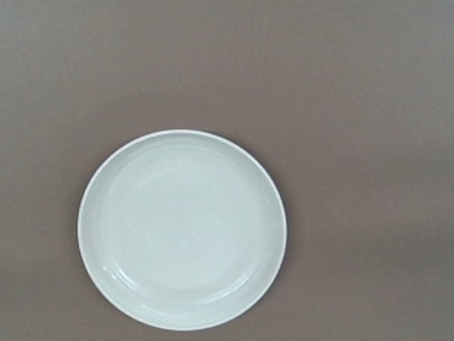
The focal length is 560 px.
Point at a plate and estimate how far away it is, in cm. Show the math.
Position in the image: (183, 225)
Edge pixels: (78, 230), (285, 230)
Size in the image = 285 - 78 = 207 px
True size ≈ 19.7 cm
Distance from the camera = focal length × true size / size in the image = 560 × 19.7 / 207 = 53.3 cm
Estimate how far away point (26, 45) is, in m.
0.522
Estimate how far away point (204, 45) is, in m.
0.518
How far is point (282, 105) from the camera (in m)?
0.528
